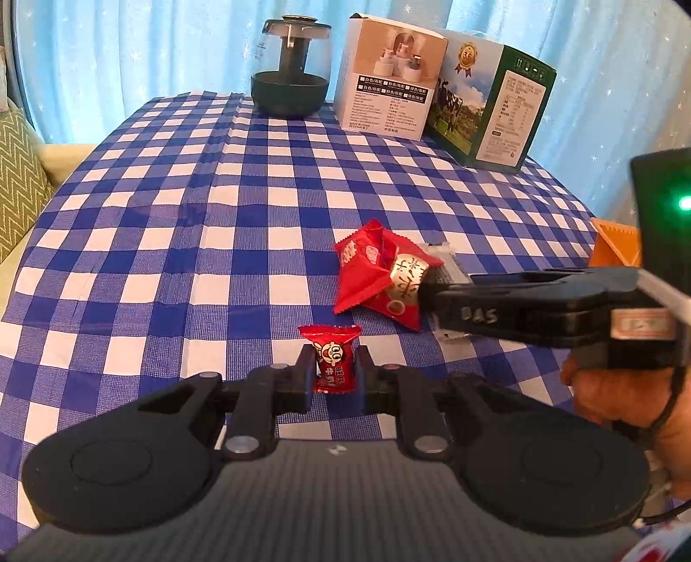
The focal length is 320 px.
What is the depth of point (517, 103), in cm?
37.4
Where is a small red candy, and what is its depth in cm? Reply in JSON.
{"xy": [330, 361], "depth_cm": 14.4}
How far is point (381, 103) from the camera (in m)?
0.438
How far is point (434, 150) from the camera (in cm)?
47.3
